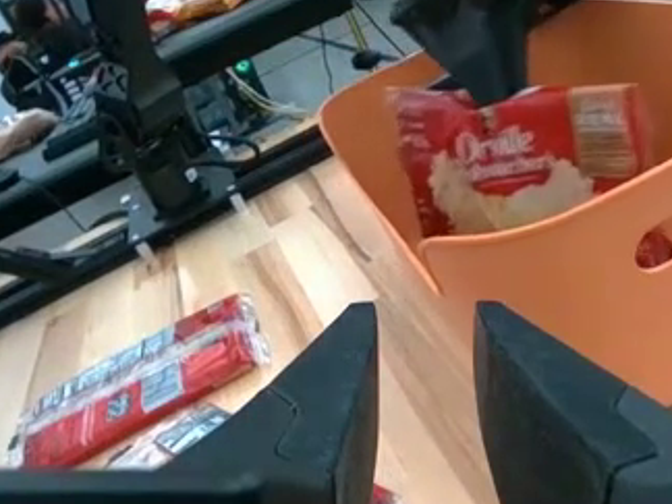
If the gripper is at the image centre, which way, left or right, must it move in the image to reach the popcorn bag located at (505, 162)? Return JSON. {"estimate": "right"}
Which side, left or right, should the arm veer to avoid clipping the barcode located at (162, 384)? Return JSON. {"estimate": "right"}
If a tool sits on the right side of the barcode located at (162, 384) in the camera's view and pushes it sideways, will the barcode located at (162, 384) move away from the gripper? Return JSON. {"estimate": "yes"}
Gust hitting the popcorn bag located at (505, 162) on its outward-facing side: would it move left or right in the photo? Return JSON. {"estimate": "left"}
